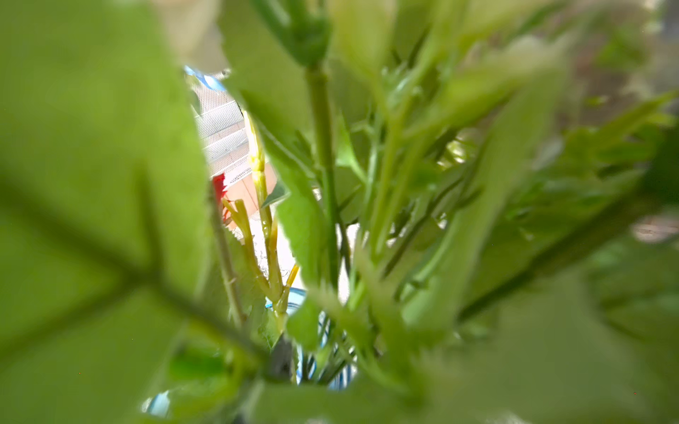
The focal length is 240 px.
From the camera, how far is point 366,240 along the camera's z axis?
0.086 meters

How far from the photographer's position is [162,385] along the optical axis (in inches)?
2.88

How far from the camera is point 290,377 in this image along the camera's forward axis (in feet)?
0.298

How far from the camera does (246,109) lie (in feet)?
0.321

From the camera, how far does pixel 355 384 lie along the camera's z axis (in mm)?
71
